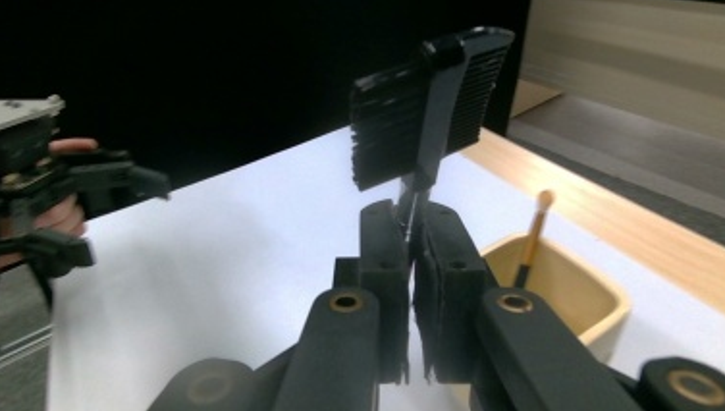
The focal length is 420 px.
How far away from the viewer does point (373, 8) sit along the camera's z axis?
3.109ft

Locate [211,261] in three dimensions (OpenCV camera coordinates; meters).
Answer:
(-0.165, 0.061, 0.457)

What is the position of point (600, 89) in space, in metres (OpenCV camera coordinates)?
(0.830, -0.403, 1.444)

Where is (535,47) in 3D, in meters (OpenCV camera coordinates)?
(0.662, -0.606, 1.596)

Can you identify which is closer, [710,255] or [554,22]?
[710,255]

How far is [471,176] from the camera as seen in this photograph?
51.8 cm

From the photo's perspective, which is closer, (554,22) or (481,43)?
(481,43)

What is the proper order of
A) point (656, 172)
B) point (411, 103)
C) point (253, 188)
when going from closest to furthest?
point (411, 103)
point (253, 188)
point (656, 172)

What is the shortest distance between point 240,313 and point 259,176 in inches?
9.41

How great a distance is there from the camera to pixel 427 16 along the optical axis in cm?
104.3

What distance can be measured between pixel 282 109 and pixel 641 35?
112.3cm

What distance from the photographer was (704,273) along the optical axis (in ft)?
1.263

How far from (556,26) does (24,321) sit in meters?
2.056

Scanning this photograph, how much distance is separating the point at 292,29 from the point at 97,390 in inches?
28.89

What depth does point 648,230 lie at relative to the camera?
1.431 feet

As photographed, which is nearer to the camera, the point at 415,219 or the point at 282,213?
the point at 415,219

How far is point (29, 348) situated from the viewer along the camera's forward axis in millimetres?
1263

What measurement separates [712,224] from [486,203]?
1238 millimetres

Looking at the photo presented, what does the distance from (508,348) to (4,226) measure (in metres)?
0.382

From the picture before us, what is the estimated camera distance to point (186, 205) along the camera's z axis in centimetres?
55.0

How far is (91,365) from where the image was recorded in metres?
0.369

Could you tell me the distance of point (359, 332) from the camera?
0.201 ft

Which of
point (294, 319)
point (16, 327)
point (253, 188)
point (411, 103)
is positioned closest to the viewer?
point (411, 103)
